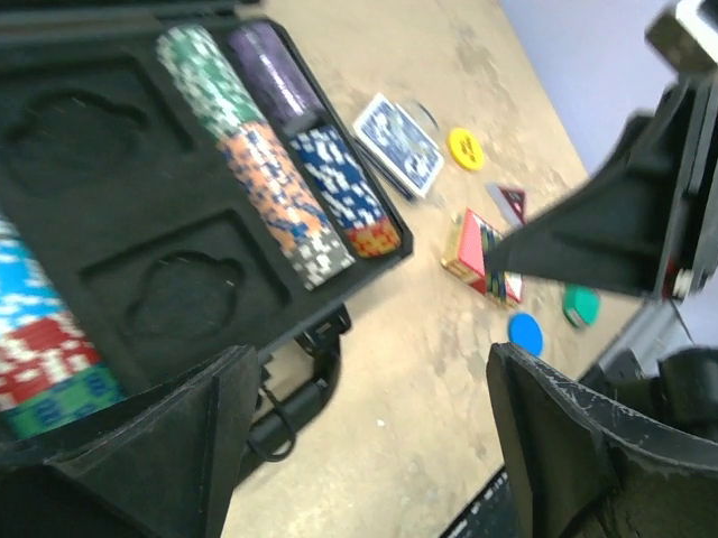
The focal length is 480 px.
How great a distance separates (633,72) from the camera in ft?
2.11

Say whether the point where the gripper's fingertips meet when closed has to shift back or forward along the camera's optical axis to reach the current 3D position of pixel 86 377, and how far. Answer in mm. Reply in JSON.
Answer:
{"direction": "forward", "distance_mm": 65}

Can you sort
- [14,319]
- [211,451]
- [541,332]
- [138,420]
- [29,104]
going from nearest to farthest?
[138,420], [211,451], [14,319], [29,104], [541,332]

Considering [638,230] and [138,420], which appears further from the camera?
[638,230]

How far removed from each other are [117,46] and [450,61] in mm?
408

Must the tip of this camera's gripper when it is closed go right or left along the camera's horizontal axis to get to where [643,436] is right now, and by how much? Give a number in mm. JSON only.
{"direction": "right", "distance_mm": 41}

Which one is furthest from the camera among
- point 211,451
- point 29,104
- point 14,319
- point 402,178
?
point 402,178

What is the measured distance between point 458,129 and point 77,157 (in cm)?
38.4

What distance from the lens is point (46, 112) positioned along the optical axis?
0.27 m

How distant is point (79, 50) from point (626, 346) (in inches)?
24.69

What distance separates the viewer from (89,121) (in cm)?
28.5

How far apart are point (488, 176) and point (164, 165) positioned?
0.38m

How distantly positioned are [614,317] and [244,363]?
597 mm

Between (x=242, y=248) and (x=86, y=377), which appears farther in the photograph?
(x=242, y=248)

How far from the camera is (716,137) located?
7.81 inches

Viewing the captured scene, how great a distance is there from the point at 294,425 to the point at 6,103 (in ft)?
0.76

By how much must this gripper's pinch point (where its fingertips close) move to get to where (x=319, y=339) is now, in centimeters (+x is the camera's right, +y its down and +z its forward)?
(-2.9, 1.7, 15.5)

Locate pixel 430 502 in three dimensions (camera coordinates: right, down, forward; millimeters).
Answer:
(55, 179, 363)

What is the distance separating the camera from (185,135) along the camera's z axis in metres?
0.29

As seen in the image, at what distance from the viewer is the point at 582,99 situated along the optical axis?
27.72 inches

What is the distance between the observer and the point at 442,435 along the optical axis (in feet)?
1.28

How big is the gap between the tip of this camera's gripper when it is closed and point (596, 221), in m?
0.14

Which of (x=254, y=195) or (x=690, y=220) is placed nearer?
(x=690, y=220)

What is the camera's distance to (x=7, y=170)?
9.34 inches

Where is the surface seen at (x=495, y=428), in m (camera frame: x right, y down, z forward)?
(0.123, 0.144, 0.424)

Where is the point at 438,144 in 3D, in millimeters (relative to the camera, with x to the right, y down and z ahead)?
(85, -134, 513)

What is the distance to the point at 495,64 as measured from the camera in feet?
2.12
